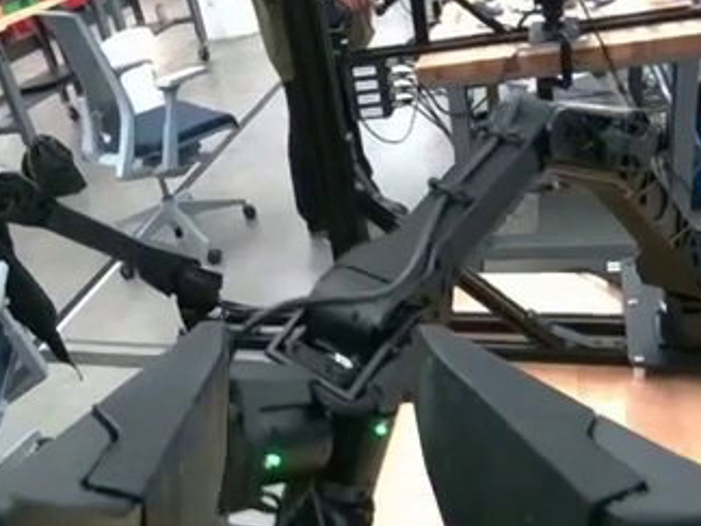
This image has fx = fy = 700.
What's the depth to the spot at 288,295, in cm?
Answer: Approx. 253.8 cm.
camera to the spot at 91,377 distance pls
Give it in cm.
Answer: Approx. 236.9 cm.
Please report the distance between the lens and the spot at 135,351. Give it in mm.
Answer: Approx. 2454 mm.
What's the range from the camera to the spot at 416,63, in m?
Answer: Approx. 2.022 m.
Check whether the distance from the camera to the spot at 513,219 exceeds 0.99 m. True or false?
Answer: True.
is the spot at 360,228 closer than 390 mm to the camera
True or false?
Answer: False.
